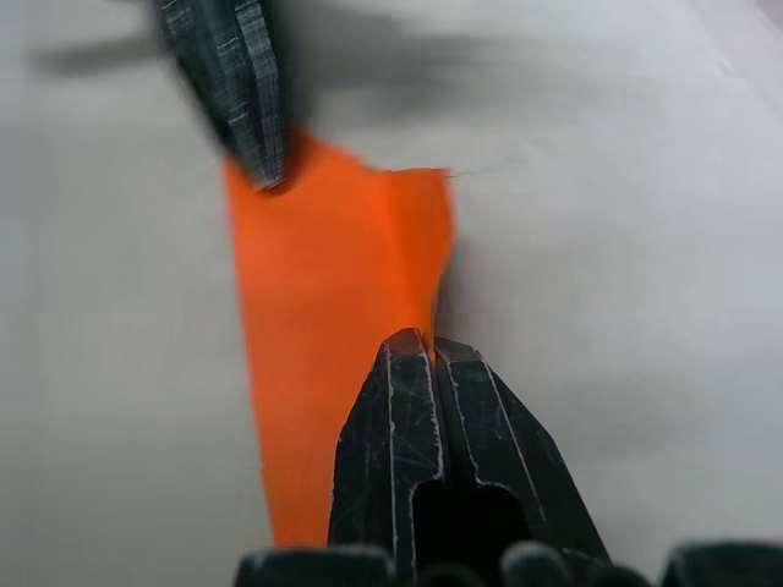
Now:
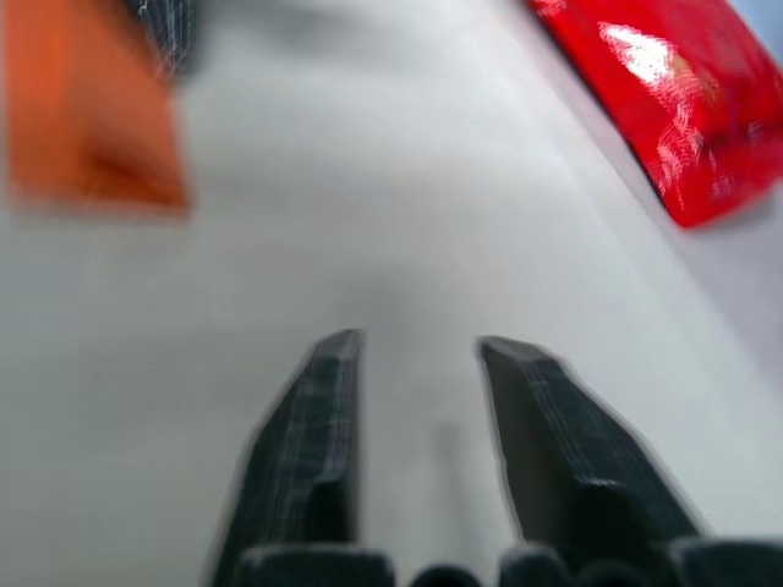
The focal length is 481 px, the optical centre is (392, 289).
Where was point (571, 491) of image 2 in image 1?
on the gripper
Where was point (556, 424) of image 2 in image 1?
on the gripper
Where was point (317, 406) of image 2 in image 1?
on the gripper
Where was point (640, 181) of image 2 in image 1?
out of view
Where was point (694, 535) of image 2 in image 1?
on the gripper
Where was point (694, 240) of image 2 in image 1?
out of view
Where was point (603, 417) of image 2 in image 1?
on the gripper
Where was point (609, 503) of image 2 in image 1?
on the gripper
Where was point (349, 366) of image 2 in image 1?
on the gripper
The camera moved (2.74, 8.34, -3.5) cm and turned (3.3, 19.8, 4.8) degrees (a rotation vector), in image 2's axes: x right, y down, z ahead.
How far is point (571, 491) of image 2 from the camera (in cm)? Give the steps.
Match in image 1: it moves with the camera, so can't triangulate
Depth ≈ 6.1 cm
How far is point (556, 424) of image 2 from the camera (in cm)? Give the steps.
Match in image 1: it moves with the camera, so can't triangulate
Depth ≈ 6.7 cm
